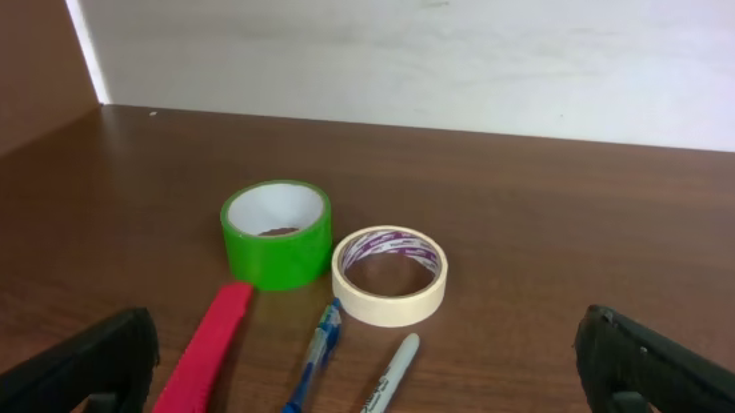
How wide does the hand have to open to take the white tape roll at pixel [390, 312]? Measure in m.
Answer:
That'd be about 0.084 m.
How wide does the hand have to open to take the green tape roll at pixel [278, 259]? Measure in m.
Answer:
That'd be about 0.081 m.
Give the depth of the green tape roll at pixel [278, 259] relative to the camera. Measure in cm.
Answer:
I'd estimate 32.6 cm.
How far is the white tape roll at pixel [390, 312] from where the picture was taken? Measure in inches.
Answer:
It's roughly 12.0 in from the lens.
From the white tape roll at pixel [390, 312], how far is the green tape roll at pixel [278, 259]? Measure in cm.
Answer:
About 9.3 cm, straight-line.
